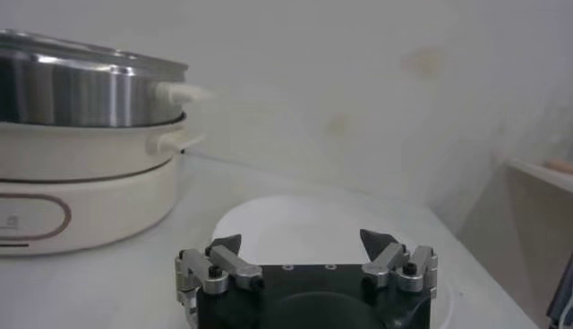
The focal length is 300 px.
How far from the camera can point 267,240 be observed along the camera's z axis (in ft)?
1.407

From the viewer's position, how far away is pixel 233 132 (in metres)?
0.711

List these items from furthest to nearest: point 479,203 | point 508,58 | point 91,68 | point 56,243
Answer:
point 479,203
point 508,58
point 56,243
point 91,68

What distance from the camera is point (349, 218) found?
20.88 inches

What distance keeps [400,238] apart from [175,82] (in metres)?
0.417

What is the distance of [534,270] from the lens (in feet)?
2.415

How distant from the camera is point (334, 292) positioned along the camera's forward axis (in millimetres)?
141

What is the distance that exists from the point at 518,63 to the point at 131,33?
2.796ft

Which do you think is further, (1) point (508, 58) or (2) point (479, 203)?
(2) point (479, 203)

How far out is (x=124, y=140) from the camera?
0.322 metres

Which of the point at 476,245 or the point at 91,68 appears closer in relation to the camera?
the point at 91,68

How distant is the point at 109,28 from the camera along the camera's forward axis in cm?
67.6

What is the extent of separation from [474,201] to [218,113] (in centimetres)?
65.3

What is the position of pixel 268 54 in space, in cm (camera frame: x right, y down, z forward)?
(-4.6, -25.4, 65.1)

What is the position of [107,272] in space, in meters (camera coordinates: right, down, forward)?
(-0.198, 0.112, 0.320)

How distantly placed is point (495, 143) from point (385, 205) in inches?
11.20

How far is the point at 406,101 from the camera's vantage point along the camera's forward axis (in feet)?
2.138

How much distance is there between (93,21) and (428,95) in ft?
2.555

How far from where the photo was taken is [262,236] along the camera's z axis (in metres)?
0.435

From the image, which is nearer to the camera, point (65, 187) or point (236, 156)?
point (65, 187)

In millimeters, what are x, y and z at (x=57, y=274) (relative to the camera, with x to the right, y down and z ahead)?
(-242, 109, 305)

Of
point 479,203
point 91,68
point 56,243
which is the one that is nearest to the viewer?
point 91,68

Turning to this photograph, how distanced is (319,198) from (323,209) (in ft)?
0.354
